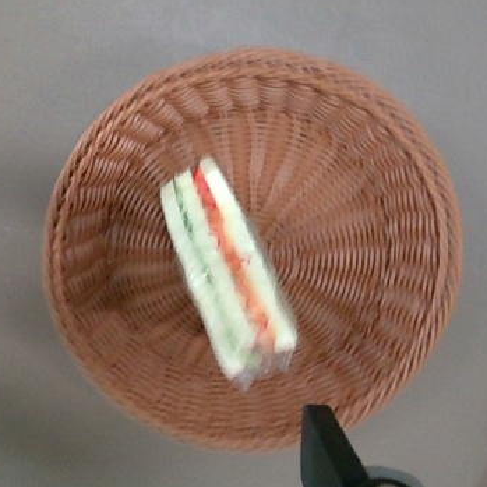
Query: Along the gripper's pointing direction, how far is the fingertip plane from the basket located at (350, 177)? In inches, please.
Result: approx. 10.0 inches
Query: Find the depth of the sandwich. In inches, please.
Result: approx. 13.3 inches
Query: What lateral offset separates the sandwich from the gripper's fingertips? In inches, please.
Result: right by 1.6 inches
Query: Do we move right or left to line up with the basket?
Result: right
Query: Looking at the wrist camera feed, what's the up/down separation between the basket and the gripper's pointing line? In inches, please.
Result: up by 2.2 inches
